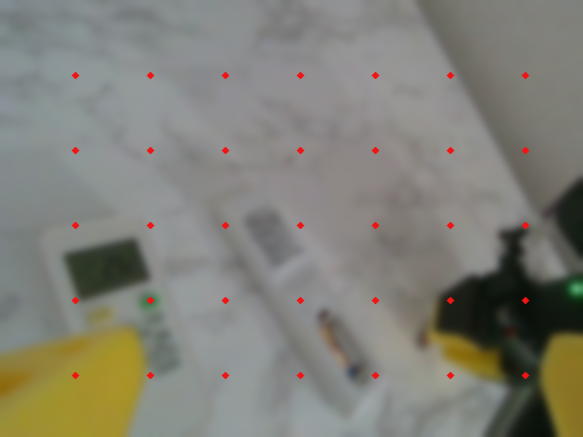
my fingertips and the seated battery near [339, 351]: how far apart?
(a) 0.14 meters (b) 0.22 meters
b
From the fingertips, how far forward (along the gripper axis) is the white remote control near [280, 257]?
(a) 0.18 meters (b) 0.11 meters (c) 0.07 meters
a
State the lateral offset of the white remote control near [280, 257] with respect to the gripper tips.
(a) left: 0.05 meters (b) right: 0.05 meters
a
